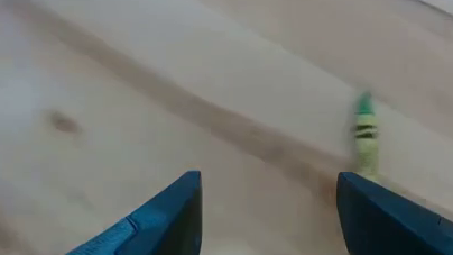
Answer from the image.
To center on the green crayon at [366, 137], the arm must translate right.
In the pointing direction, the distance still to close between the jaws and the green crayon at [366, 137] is 7.4 cm.
